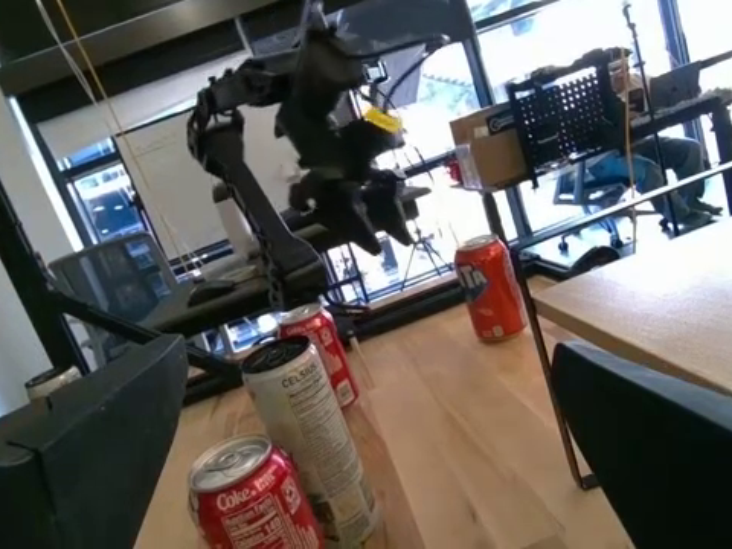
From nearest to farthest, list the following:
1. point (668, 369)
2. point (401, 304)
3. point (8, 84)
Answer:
1. point (668, 369)
2. point (401, 304)
3. point (8, 84)

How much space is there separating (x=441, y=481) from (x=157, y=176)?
134.76 inches

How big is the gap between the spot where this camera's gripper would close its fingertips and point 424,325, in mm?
652

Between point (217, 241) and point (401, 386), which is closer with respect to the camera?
point (401, 386)

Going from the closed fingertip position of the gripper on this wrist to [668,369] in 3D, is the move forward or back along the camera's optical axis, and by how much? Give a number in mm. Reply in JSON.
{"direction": "forward", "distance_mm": 101}

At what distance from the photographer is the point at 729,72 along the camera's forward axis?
3.757m

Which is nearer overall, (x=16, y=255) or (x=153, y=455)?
(x=153, y=455)

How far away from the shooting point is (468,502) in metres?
0.378

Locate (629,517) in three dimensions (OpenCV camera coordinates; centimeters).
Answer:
(4.6, 4.3, 8.9)

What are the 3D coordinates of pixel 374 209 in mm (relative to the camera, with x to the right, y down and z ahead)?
(9, -77, 597)

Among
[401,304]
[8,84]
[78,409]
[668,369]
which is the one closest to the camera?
[78,409]

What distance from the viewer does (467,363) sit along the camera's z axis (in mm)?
592

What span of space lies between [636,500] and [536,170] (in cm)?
257.2

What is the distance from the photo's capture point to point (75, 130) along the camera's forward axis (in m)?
3.336

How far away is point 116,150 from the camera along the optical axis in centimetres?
337.0

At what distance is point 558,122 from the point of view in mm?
2417

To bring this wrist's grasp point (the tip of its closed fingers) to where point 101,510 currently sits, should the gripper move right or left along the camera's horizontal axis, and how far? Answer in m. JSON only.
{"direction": "left", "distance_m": 0.043}

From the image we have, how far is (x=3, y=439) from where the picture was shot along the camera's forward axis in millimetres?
58

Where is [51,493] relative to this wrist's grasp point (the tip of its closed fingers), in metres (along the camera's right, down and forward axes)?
(-0.043, 0.008, -0.051)

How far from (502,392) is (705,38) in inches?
173.06

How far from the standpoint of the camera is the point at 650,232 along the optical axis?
3.215 m

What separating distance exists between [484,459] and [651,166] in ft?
10.481

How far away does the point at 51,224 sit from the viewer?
10.519 ft

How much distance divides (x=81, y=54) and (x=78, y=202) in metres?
0.990

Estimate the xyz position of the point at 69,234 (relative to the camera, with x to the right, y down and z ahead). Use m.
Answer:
(-2.074, -0.282, 3.336)

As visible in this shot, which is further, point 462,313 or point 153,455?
point 462,313

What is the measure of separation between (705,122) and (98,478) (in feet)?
12.382
